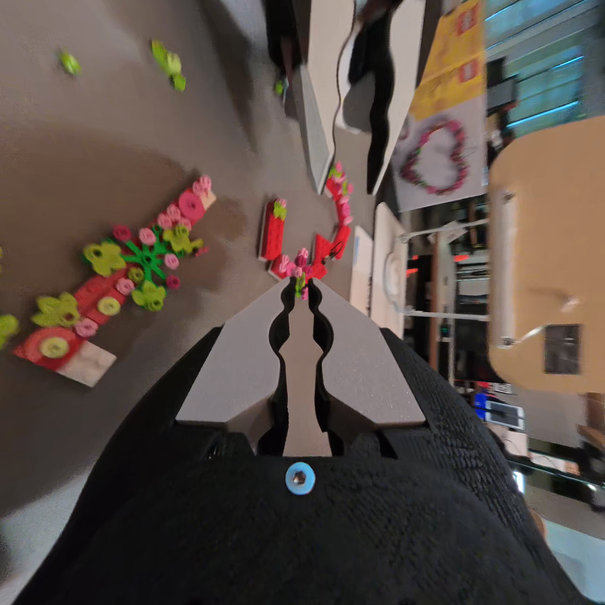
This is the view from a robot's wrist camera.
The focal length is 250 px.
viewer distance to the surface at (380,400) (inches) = 2.7
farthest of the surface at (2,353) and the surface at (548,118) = surface at (548,118)
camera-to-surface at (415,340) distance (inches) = 66.1
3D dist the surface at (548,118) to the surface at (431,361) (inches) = 257.2
